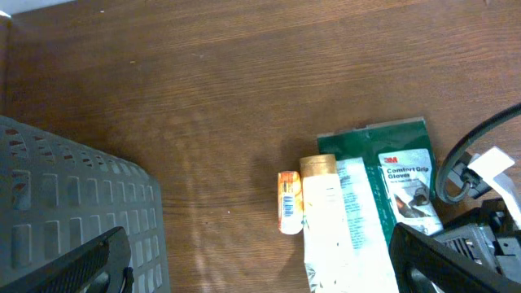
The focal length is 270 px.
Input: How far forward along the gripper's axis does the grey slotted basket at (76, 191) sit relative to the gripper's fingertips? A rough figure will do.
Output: 11cm
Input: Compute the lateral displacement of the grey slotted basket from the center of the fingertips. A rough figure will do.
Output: left: 16cm
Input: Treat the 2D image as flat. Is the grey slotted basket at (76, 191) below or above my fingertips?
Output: above
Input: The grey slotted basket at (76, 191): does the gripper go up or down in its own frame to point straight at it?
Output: down
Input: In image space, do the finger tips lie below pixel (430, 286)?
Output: no
